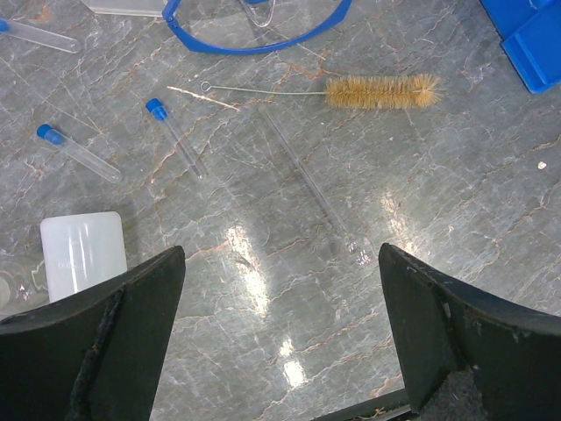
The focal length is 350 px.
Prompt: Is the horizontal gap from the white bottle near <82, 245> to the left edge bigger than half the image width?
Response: no

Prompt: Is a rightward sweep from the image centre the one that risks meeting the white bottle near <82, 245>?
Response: no

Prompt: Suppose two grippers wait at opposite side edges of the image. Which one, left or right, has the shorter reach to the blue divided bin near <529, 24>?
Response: right

